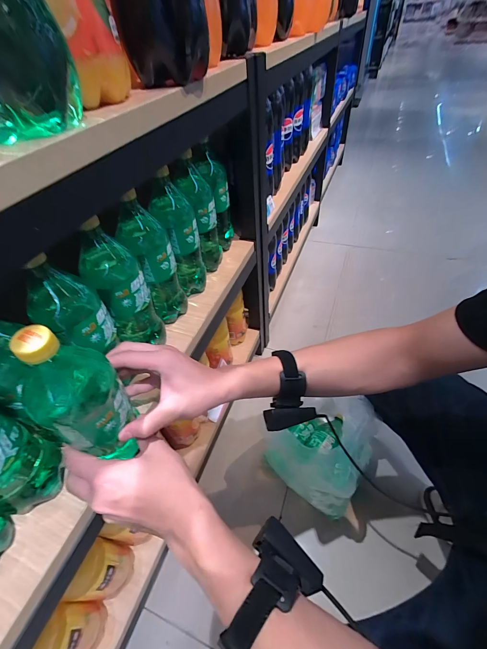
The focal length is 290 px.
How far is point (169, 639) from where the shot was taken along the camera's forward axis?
62.4 cm

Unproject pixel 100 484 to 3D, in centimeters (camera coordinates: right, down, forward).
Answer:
(-14.2, 15.8, 28.6)

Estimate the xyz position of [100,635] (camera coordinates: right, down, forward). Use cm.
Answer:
(-25.6, 55.7, 51.8)

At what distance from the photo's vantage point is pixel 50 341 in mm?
227

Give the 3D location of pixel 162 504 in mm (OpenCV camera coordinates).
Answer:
(-78, 174, 279)

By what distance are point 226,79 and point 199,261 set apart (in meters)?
0.298

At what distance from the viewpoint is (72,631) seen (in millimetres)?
448

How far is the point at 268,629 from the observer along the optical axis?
0.220 metres

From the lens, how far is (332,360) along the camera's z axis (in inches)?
15.52

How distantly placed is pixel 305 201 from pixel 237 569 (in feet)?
4.577

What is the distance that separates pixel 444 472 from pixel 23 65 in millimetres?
762

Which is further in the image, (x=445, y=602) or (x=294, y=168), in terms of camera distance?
(x=294, y=168)

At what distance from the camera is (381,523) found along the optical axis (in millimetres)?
731

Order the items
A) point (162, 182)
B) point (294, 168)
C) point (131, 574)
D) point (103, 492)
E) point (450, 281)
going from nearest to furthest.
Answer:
point (103, 492) → point (162, 182) → point (131, 574) → point (294, 168) → point (450, 281)

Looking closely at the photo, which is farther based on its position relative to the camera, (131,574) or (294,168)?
(294,168)

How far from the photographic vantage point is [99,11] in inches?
10.28

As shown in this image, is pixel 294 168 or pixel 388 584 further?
pixel 294 168

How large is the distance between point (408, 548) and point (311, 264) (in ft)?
3.756

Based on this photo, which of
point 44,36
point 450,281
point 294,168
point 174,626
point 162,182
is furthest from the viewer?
point 450,281

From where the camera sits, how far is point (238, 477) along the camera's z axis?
0.810m

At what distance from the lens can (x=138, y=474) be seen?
11.52 inches

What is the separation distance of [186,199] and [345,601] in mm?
994

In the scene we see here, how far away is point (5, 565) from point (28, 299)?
0.994 ft
